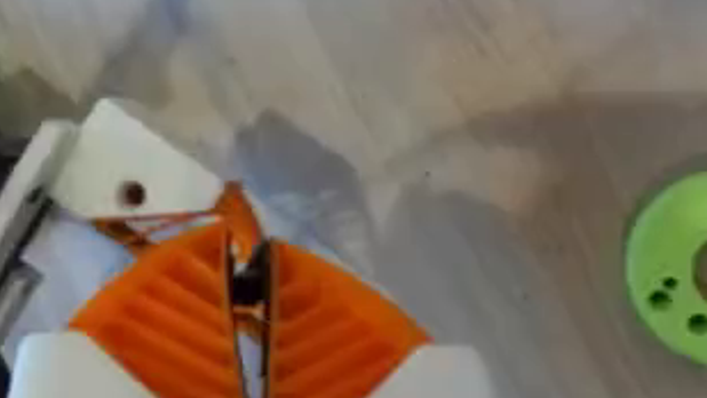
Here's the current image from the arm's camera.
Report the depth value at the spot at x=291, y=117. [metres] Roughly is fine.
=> 0.44 metres
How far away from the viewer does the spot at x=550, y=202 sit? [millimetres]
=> 422 millimetres
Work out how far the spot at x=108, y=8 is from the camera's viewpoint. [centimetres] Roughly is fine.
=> 45 centimetres
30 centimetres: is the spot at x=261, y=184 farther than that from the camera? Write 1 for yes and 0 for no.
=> 1
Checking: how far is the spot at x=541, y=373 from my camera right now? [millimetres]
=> 432 millimetres
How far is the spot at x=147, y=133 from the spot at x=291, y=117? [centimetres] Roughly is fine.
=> 18 centimetres
